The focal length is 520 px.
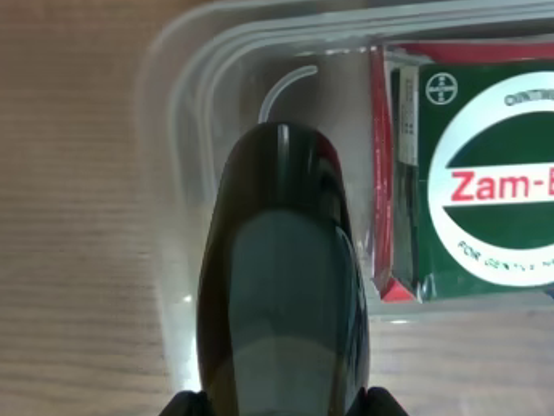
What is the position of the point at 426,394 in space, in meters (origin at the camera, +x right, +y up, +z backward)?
(0.067, -0.084, -0.232)

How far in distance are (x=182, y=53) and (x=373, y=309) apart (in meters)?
0.127

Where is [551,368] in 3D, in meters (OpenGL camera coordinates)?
(0.122, -0.071, -0.228)

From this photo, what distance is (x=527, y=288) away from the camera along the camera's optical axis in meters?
0.141

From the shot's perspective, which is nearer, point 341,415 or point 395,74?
point 341,415

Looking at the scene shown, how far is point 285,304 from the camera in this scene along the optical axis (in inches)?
3.60

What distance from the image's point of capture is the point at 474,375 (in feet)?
0.754

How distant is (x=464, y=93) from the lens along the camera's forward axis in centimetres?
13.0

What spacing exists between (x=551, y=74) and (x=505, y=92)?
1.2 centimetres

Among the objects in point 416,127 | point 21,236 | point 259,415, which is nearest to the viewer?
point 259,415

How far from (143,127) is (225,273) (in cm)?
11.6

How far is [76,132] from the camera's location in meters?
0.199

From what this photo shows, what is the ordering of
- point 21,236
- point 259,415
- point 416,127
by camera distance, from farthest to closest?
point 21,236 > point 416,127 > point 259,415

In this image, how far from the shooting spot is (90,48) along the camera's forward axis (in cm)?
19.0

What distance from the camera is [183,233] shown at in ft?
0.689

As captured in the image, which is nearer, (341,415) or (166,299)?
(341,415)

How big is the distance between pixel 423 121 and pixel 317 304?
0.203 ft

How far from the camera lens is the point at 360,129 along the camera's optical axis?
0.197 metres

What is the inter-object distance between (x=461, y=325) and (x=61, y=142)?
180mm

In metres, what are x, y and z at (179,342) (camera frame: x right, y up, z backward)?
(-0.043, -0.059, -0.225)

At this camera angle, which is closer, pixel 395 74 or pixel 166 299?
pixel 395 74

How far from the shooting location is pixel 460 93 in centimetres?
13.0

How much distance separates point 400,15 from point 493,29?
34mm
